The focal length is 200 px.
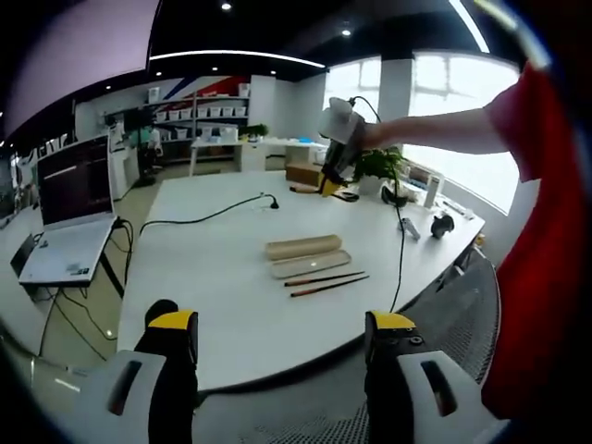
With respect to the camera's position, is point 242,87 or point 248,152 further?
point 242,87

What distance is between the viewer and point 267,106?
4.978m

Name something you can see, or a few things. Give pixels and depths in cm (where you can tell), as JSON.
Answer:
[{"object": "laptop", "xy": [69, 208]}, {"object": "wooden lid", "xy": [303, 246], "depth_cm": 56.4}]

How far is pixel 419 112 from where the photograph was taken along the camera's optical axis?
6.356 feet

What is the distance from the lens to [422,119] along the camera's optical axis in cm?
26.6

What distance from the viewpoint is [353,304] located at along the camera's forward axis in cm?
40.9

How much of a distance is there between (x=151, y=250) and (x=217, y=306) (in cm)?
31.0

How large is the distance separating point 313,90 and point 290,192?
4739 mm

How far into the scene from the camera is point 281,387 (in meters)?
0.242

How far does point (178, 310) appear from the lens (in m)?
0.340

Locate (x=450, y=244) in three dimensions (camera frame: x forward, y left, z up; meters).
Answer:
(0.690, -0.751, -0.098)

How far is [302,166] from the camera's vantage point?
1173mm

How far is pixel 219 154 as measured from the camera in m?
4.772

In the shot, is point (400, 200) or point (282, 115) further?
point (282, 115)

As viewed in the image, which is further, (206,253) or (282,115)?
(282,115)

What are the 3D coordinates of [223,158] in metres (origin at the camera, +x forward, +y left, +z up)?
(4.850, 1.798, 1.749)

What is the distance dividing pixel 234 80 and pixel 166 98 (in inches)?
84.48

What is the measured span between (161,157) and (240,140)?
9.978 ft
